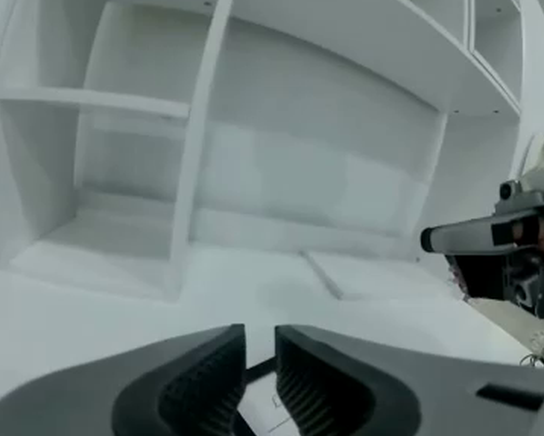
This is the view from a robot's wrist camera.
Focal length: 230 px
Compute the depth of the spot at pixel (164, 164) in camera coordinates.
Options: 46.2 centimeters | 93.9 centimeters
46.2 centimeters
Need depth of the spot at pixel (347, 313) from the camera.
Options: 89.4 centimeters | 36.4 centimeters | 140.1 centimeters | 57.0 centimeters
36.4 centimeters
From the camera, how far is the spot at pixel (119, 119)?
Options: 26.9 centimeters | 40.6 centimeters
40.6 centimeters
